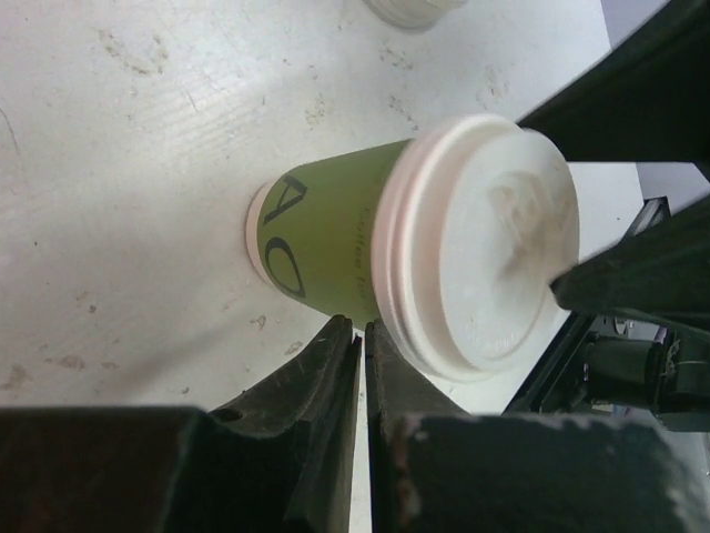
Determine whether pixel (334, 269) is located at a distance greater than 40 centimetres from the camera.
no

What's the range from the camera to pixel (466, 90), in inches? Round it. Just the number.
13

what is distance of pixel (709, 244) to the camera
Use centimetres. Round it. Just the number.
11

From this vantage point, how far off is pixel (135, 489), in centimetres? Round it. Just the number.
3

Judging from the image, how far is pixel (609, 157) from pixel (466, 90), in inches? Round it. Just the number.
7

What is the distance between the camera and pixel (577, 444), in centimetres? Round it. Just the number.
3

